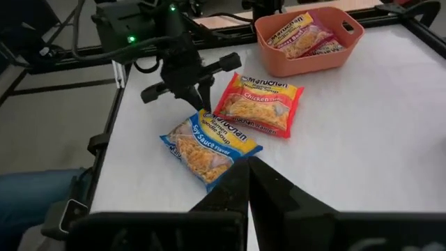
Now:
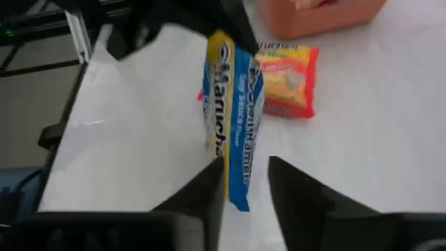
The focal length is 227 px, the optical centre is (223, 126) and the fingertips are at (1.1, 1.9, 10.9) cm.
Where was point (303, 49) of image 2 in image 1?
[291, 87]
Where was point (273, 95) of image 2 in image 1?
[263, 120]
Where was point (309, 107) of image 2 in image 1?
[287, 131]
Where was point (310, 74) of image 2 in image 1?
[293, 106]
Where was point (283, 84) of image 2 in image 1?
[271, 112]
